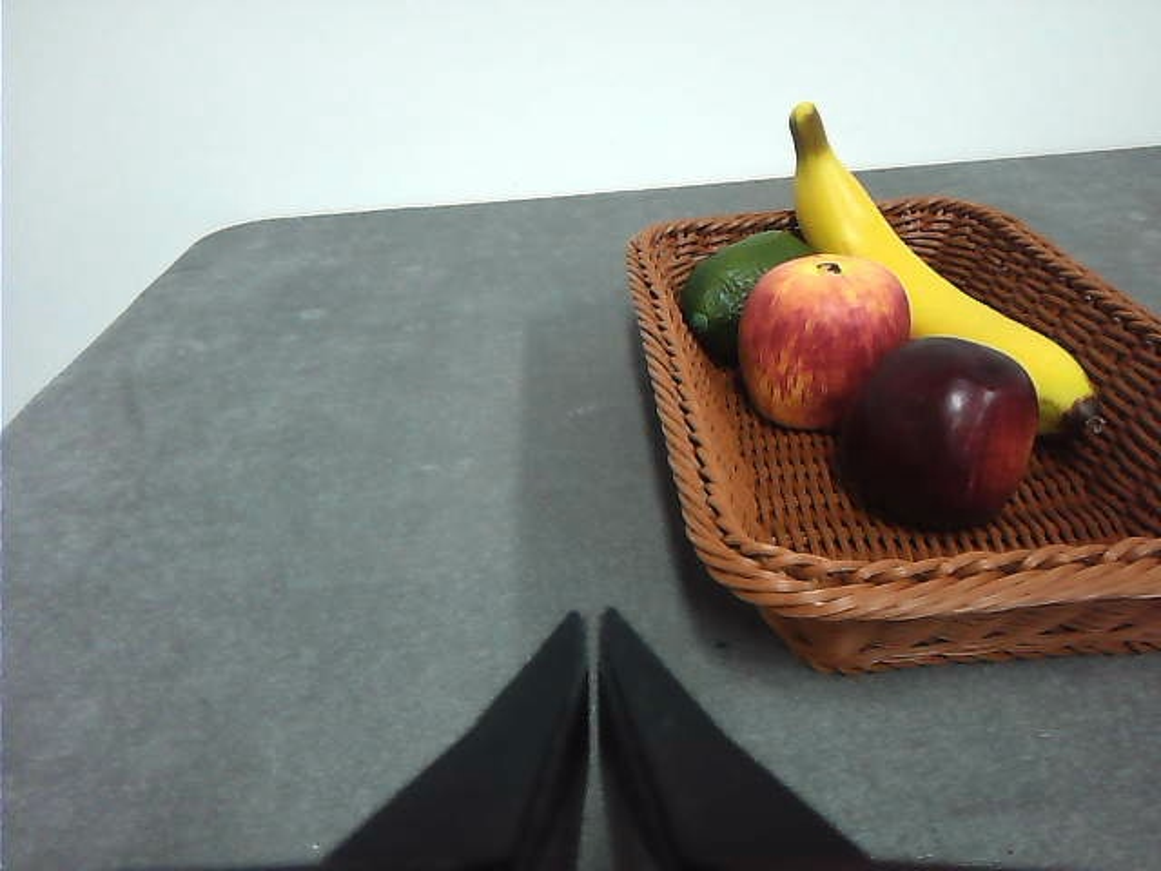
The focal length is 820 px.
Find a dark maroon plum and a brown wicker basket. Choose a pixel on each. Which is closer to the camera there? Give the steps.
Dark maroon plum: at (938, 432), depth: about 26.5 cm
Brown wicker basket: at (871, 581), depth: about 21.0 cm
Depths: 21.0 < 26.5
Closer: brown wicker basket
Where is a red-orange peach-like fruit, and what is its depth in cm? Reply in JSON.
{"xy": [819, 338], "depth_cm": 31.9}
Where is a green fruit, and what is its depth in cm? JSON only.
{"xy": [737, 282], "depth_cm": 38.2}
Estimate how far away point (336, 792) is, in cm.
23.6
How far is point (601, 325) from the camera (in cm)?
48.5
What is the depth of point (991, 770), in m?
0.229
